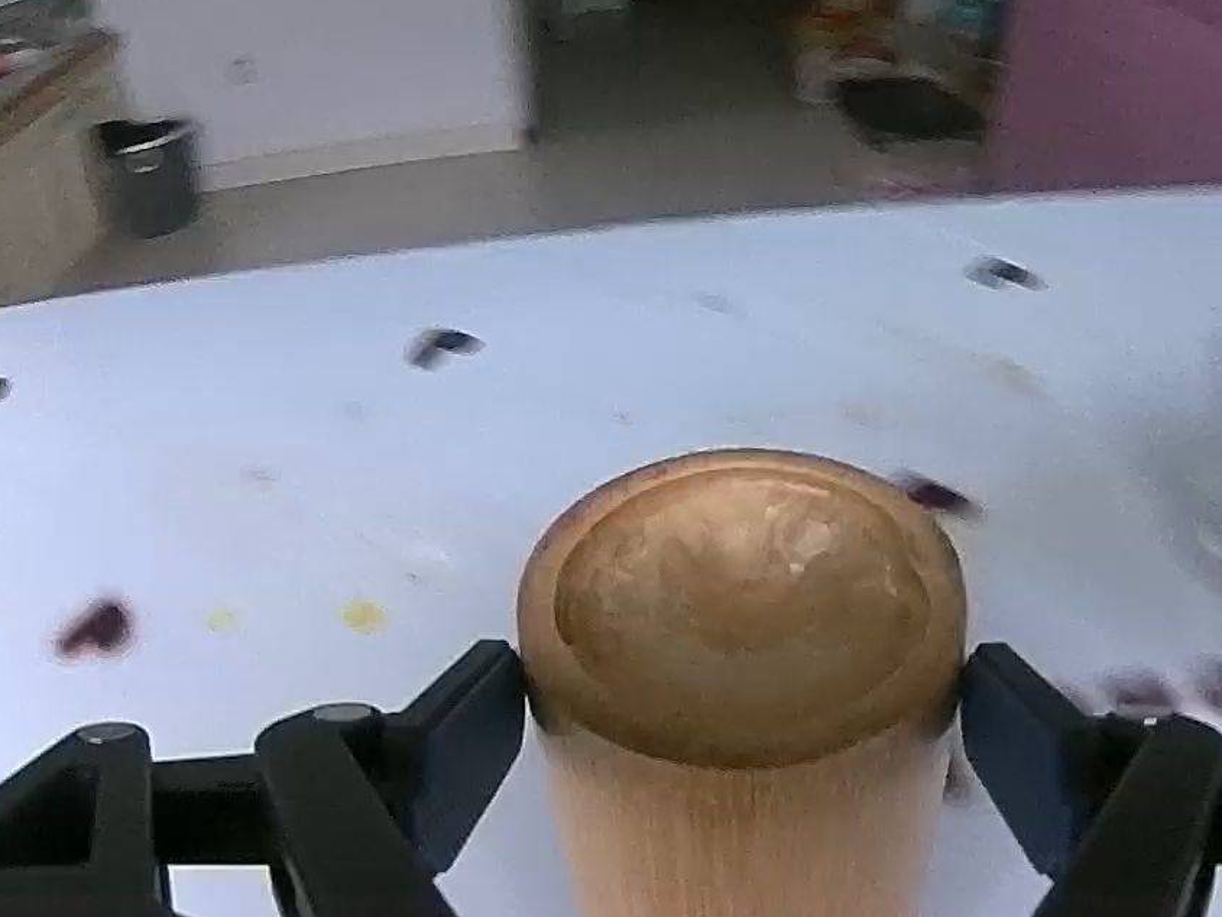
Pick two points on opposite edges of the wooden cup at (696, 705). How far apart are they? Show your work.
Physical size ≈ 5.3 cm
Edges: (532, 705), (952, 705)
Size in the image = 952 − 532 = 420 px
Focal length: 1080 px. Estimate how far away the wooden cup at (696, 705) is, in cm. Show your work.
Depth = focal length × physical size ÷ size in the image = 1080 × 5.3 ÷ 420 = 13.6 cm
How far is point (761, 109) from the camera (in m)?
2.87
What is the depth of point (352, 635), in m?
0.32
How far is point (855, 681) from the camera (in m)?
0.13
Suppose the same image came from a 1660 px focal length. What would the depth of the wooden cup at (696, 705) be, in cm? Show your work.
Depth = focal length × physical size ÷ size in the image = 1660 × 5.3 ÷ 420 = 20.9 cm
